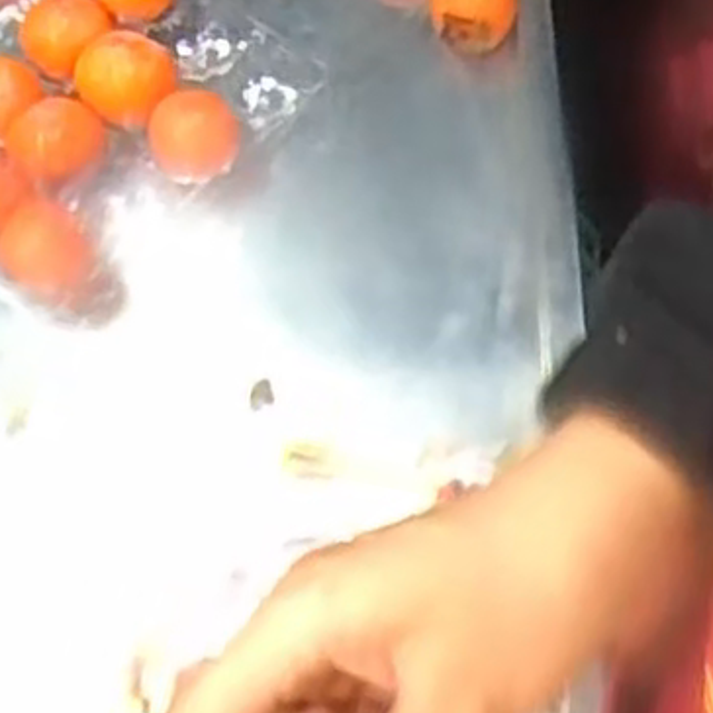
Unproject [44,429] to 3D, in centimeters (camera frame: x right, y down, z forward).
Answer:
(-13.7, 3.0, 61.7)

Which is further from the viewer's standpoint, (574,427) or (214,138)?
(214,138)

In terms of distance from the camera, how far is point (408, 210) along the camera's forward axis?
640 mm

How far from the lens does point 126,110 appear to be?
634 mm

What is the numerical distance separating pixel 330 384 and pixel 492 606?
0.284m

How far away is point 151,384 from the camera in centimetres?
62.5

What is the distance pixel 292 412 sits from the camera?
2.059 feet

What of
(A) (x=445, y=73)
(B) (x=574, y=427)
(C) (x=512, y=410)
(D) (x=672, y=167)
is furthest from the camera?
(D) (x=672, y=167)

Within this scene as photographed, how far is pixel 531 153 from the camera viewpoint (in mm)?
631

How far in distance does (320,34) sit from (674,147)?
424mm

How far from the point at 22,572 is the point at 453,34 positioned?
0.320 meters

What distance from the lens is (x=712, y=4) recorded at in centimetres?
92.0

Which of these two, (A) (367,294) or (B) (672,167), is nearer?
(A) (367,294)

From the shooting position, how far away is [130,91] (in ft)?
2.071

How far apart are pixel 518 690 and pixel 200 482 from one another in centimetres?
29.3

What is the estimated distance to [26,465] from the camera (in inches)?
24.13

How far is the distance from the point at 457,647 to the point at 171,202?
343 mm

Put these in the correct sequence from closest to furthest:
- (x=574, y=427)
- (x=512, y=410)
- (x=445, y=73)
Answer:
(x=574, y=427) → (x=512, y=410) → (x=445, y=73)

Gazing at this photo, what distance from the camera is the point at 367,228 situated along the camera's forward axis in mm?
641

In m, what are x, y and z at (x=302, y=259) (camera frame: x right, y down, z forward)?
(-0.026, -0.047, 0.638)

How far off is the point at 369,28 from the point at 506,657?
42.6 centimetres

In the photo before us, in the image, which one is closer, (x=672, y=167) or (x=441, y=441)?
(x=441, y=441)

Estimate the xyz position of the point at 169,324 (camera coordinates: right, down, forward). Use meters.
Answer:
(-0.086, -0.016, 0.628)
